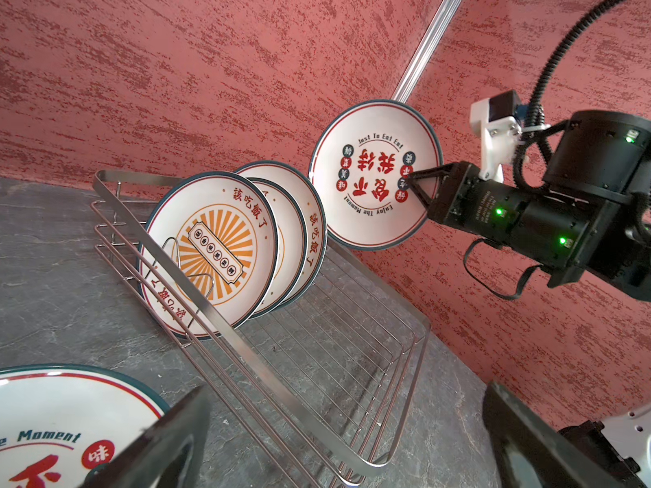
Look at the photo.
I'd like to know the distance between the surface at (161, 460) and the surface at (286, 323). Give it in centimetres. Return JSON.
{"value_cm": 38.2}

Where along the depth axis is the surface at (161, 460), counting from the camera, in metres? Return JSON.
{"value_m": 0.075}

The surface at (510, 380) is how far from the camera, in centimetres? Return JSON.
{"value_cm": 65.4}

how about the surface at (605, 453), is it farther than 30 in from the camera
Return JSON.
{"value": false}

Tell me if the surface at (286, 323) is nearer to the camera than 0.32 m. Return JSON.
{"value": false}

